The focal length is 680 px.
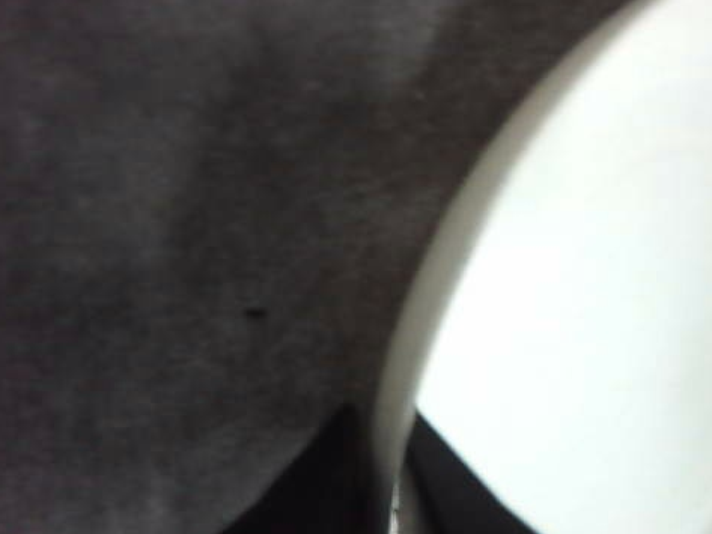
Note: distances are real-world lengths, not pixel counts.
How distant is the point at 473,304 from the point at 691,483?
0.106 metres

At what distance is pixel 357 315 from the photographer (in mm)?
131

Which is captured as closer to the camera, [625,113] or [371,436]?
[371,436]

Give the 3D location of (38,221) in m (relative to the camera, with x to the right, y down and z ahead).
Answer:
(-0.046, -0.007, 0.100)

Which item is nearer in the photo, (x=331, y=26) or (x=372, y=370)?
(x=331, y=26)

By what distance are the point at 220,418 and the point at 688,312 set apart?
118 mm

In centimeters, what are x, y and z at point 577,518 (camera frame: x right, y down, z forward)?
(5.5, 6.2, 16.8)

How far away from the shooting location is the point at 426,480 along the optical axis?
9.2cm

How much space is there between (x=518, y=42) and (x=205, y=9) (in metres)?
0.062

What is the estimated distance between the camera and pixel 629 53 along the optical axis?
0.131m

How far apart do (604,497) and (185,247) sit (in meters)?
0.125

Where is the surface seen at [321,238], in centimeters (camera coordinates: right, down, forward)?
(-0.6, -0.5, 12.3)

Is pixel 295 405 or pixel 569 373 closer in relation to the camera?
pixel 295 405

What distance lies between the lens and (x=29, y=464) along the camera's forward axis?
0.354 ft

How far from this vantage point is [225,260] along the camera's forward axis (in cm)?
11.5

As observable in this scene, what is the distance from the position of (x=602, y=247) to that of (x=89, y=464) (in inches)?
4.27

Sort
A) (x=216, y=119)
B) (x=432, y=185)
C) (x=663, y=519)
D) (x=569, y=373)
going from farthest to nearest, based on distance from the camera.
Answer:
(x=663, y=519), (x=569, y=373), (x=432, y=185), (x=216, y=119)

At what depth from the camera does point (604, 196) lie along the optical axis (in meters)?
0.142

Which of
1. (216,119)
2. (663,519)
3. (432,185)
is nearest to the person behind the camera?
(216,119)

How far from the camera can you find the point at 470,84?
0.131 metres

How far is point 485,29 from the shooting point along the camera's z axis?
0.129 meters

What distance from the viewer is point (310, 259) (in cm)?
12.3

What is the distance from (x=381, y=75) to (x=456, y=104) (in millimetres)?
18
